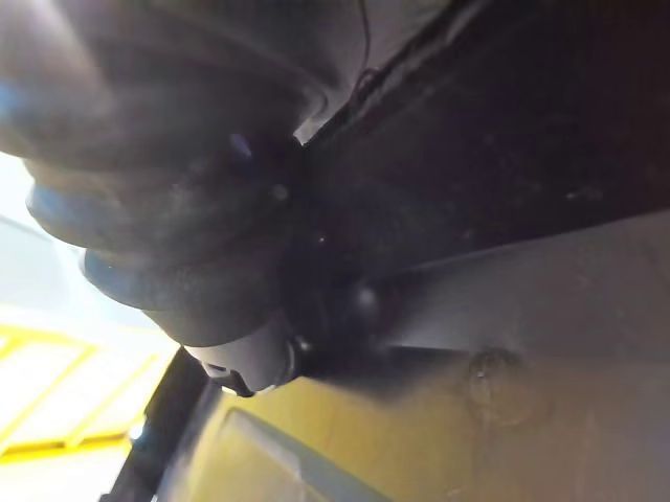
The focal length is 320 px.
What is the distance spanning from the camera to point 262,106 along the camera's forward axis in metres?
0.056

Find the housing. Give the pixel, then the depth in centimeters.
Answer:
[504, 157], 5.6 centimeters

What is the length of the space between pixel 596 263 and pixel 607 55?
1.28 inches

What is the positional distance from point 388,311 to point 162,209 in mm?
59

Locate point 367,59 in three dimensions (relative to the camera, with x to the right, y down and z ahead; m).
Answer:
(0.008, -0.037, 0.058)

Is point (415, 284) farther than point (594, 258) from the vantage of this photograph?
Yes

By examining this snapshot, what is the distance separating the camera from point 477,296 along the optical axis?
0.068 metres

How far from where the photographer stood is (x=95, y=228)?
2.19 inches

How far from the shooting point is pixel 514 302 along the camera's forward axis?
0.202ft

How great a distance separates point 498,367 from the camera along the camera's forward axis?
2.35 inches

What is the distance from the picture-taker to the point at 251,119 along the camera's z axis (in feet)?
0.191

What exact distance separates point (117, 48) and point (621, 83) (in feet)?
0.235

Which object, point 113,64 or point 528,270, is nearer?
point 113,64

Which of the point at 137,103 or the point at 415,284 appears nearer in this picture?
the point at 137,103

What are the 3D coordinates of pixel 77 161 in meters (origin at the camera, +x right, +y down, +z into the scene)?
(-0.036, -0.015, 0.047)

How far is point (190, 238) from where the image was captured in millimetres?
61

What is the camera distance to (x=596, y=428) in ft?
0.148

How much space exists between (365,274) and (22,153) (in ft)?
0.234
